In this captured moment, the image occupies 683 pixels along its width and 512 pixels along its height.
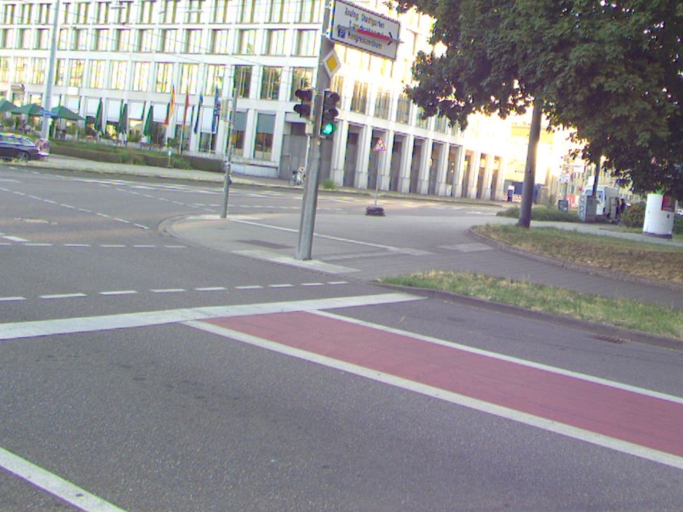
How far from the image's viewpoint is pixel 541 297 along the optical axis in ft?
40.8

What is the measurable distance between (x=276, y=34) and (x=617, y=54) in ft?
204

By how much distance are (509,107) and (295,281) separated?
27.4 feet

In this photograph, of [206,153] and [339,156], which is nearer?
[339,156]

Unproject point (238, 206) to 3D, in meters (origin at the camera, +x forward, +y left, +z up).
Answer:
(27.45, 3.54, 1.73)

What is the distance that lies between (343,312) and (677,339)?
14.6 feet

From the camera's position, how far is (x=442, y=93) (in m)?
19.8

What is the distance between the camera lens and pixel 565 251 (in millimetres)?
19243

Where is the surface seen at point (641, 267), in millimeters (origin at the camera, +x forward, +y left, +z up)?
(17258, -7040, -266)

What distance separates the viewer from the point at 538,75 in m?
14.2

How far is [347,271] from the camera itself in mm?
14099

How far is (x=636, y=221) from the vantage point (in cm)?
4059

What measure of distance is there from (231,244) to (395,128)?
208ft

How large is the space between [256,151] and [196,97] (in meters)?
9.96

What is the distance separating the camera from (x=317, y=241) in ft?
60.1

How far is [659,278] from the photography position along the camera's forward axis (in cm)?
1581

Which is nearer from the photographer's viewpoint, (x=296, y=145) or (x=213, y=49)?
(x=296, y=145)

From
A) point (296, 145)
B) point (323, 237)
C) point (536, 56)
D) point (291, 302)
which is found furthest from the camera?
point (296, 145)

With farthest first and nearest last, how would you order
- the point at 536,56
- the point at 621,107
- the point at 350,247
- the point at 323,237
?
1. the point at 323,237
2. the point at 350,247
3. the point at 536,56
4. the point at 621,107

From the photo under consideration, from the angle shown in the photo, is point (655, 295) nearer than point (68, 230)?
Yes

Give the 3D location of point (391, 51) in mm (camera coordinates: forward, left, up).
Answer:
(15250, -1001, 3995)

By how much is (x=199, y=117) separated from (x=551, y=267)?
184 ft

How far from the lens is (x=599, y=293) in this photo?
13.9 m
